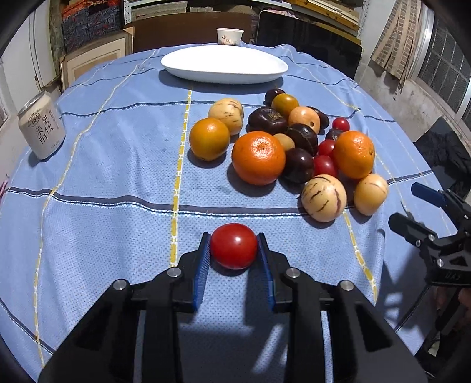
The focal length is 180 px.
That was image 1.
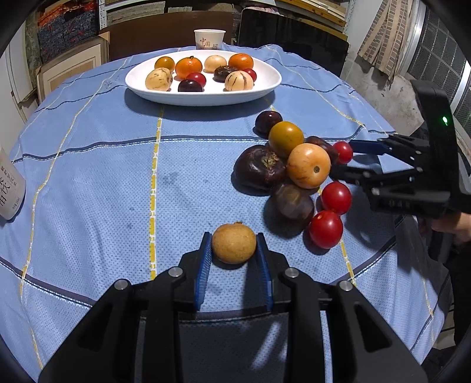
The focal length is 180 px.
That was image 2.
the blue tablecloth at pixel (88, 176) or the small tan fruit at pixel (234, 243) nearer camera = the small tan fruit
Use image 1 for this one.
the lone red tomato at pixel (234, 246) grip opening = 1.2in
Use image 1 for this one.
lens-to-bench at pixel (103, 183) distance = 5.7in
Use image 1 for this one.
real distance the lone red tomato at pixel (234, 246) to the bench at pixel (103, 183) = 5.6in
